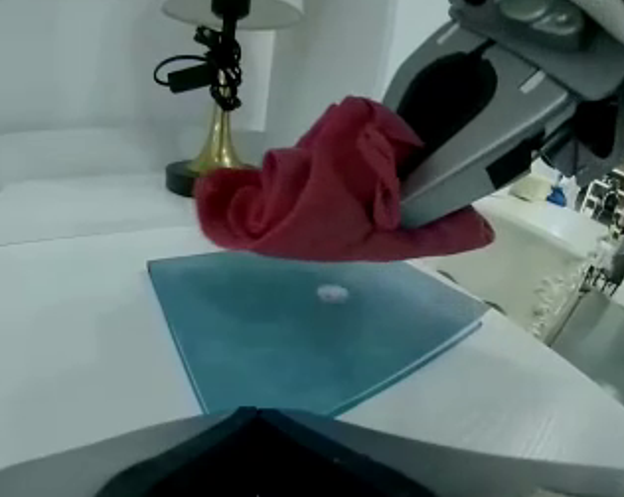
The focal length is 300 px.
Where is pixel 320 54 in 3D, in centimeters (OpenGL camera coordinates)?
(2.0, 25.6, -36.3)

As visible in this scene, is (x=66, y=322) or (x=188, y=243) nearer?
(x=66, y=322)

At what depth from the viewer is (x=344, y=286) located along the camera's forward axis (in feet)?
0.676

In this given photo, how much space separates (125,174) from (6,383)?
1.151ft

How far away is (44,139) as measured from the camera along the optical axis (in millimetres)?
285

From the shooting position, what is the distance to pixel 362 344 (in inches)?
6.21

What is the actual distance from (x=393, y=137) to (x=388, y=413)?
0.390 ft

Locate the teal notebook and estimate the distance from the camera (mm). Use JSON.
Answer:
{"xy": [295, 328], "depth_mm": 158}

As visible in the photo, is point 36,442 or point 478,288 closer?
point 36,442

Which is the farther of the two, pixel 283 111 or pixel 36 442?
pixel 283 111

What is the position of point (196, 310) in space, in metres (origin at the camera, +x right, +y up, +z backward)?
(-0.063, -0.034, -0.152)

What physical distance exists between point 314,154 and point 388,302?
0.406ft

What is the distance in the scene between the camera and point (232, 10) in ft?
0.868

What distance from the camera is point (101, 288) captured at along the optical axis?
148 mm

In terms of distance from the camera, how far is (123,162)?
0.360 metres

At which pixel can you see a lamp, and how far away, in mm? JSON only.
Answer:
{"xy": [232, 4], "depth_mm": 254}

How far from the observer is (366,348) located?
15.6 centimetres

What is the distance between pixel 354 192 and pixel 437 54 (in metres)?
0.099

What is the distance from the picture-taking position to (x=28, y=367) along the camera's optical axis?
0.289ft
